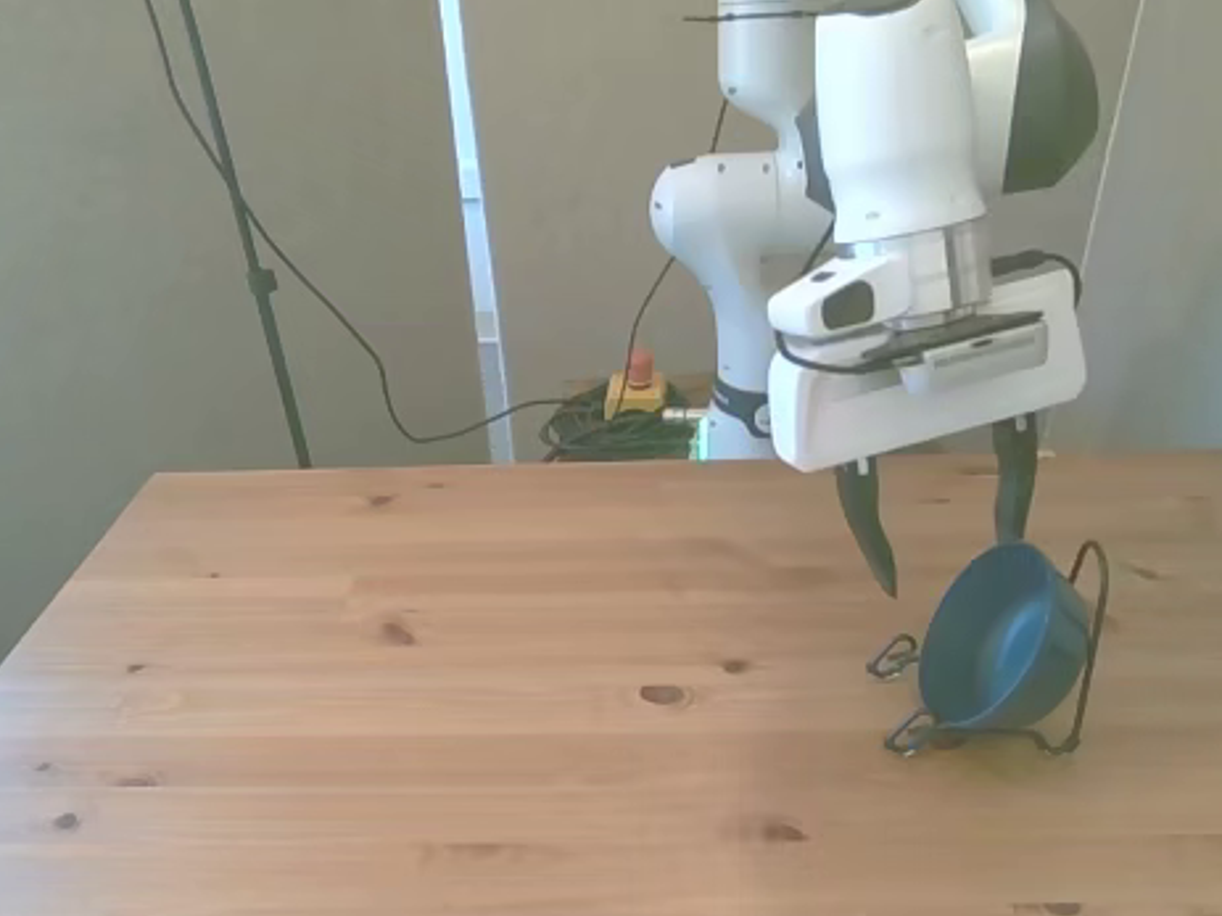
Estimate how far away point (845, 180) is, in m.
0.585
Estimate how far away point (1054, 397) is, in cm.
64.4
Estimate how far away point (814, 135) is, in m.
0.627
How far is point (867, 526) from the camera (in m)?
0.649
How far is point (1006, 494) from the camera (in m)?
0.663
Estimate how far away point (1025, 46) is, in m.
0.619
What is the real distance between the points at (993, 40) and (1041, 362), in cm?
19.7
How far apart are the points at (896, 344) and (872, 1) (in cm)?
18.3
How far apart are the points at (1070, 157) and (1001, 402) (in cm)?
15.4
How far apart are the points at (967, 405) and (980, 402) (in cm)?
0.9
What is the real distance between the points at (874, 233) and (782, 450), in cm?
13.3
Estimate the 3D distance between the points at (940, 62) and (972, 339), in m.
0.158
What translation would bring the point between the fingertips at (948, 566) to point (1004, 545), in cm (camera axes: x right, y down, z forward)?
3.7, -1.4, 0.3
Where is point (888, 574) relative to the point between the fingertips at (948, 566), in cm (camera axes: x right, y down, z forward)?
-4.5, 0.4, -2.1
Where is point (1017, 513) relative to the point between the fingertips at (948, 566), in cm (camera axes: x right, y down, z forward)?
4.0, -3.4, -1.3
